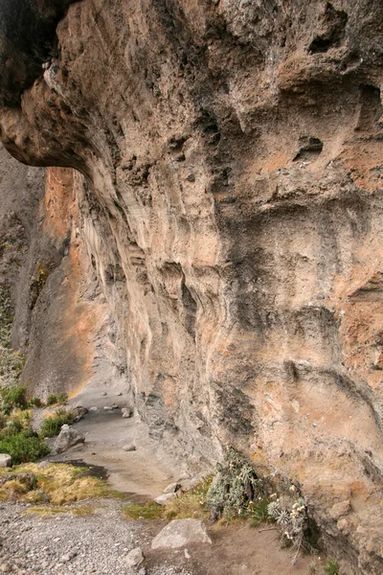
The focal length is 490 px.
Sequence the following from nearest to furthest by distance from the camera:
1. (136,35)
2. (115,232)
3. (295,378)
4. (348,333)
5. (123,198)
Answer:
(348,333) < (295,378) < (136,35) < (123,198) < (115,232)

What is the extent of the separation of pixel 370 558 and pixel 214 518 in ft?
7.08

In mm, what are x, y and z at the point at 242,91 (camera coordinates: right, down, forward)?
(518, -1978, 4957)

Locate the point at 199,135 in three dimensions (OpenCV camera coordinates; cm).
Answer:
(9, -177, 573)

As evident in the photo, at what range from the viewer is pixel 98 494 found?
24.2ft

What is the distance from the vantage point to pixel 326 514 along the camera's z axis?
412 centimetres

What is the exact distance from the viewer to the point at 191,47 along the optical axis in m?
5.40

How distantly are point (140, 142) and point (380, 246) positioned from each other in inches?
184

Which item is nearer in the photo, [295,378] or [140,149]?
[295,378]

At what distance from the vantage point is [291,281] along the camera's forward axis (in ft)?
16.6

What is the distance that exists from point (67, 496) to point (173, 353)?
9.64 ft

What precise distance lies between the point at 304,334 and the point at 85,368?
1212 centimetres

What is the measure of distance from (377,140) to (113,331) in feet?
43.3

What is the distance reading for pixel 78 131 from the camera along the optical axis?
31.0 ft

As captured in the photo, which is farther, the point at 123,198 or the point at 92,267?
the point at 92,267

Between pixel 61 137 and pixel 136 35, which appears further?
pixel 61 137

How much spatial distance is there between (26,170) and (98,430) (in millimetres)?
20135

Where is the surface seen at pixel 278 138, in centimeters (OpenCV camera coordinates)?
(86, -148, 487)

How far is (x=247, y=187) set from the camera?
534 cm

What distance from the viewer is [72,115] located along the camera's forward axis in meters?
9.05

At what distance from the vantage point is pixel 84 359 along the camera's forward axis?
16297 mm

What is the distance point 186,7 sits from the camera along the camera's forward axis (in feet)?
16.6

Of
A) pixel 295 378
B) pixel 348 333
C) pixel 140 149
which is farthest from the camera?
pixel 140 149
